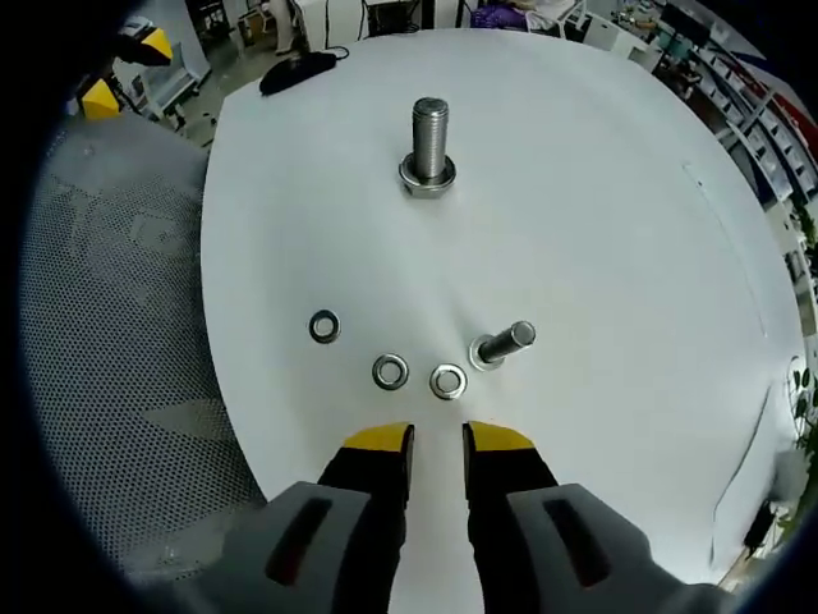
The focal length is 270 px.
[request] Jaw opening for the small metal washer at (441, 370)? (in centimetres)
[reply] 2.0 centimetres
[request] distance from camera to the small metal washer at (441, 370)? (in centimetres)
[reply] 14.4 centimetres
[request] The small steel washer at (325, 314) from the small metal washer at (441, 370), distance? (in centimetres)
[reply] 7.5 centimetres
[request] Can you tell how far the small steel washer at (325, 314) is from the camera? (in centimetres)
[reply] 15.1 centimetres
